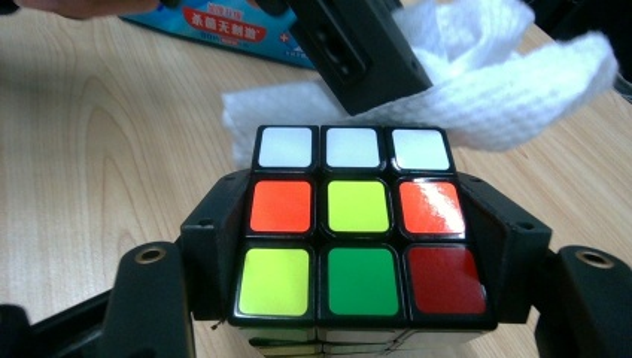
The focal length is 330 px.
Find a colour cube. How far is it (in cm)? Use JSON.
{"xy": [361, 285], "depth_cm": 6.2}
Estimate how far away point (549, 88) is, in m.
0.09
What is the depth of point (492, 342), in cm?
17.1
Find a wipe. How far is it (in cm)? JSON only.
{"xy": [501, 93], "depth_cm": 9.5}
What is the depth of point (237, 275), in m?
0.06
